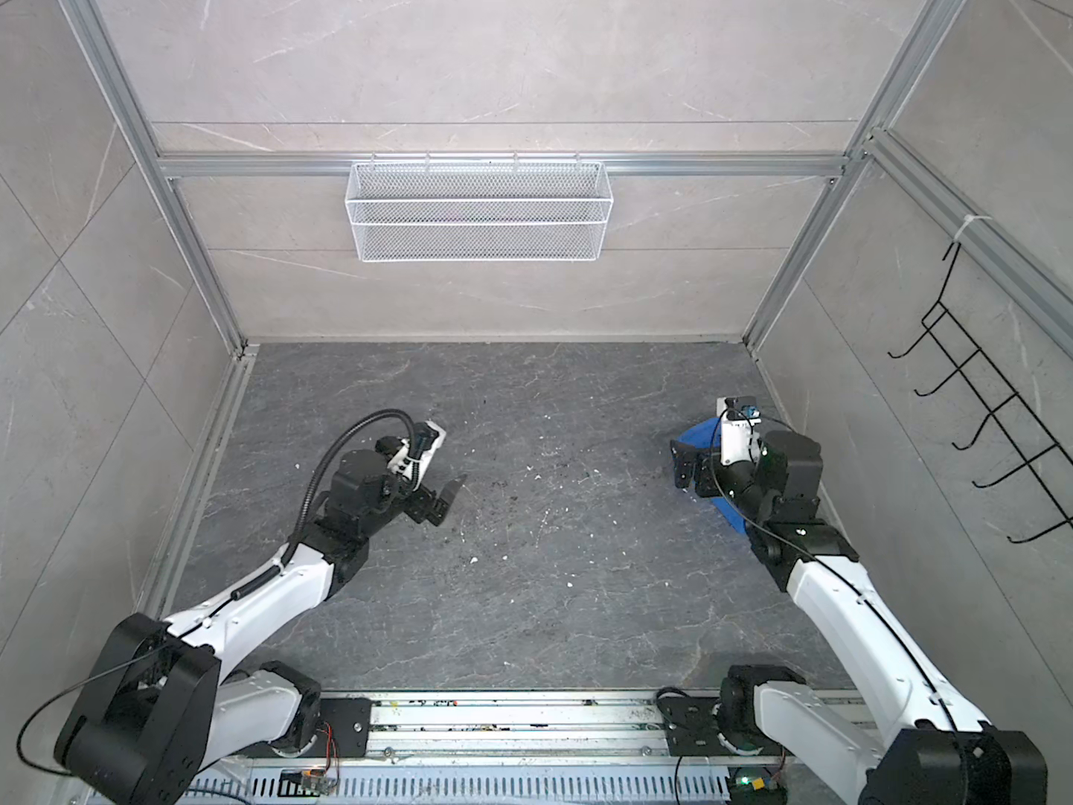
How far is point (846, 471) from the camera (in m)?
0.991
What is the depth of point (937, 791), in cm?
38.8
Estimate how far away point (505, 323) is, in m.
1.242
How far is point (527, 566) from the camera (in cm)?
90.3
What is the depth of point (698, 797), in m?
0.706
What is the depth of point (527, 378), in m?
1.164
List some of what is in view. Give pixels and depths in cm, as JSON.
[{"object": "white wire mesh basket", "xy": [391, 220], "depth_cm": 95.9}]
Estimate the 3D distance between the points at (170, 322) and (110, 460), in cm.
29.6
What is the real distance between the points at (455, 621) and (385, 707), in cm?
15.2
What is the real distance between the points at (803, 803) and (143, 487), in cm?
108.1
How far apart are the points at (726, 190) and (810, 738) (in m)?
0.858
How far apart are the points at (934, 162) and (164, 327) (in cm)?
129.6
